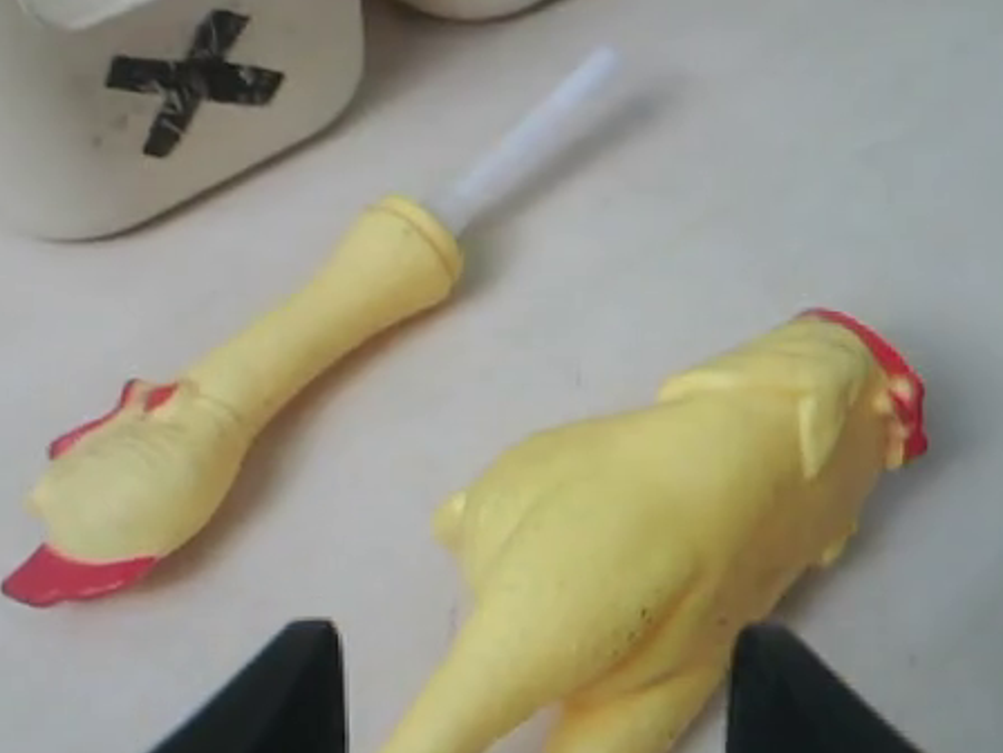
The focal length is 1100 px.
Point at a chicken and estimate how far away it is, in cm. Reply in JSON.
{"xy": [625, 538], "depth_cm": 23.7}
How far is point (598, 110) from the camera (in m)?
0.426
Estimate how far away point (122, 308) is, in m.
0.380
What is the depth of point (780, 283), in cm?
37.9
